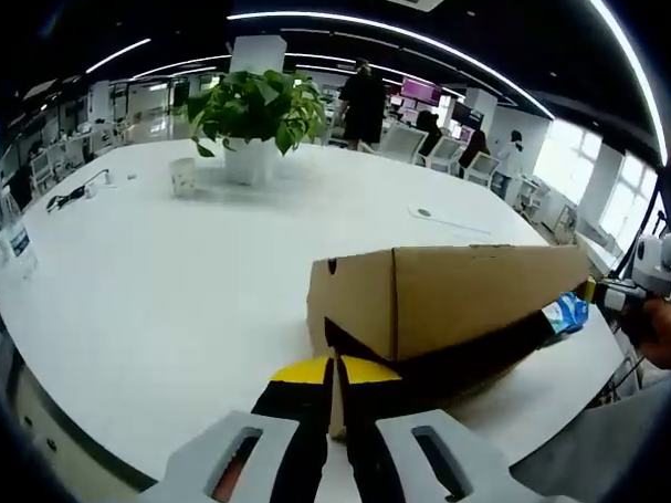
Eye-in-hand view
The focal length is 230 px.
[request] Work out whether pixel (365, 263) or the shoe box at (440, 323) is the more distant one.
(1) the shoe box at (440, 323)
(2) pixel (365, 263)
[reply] (2) pixel (365, 263)
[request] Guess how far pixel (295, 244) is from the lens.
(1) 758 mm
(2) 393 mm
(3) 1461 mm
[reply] (2) 393 mm
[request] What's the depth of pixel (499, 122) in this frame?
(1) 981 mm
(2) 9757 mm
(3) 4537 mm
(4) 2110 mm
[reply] (3) 4537 mm
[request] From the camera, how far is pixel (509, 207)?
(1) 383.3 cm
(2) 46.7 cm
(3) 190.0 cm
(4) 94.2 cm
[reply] (4) 94.2 cm
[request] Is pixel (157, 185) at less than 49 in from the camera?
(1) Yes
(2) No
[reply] (1) Yes
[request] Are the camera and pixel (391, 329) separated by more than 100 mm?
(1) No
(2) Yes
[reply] (1) No
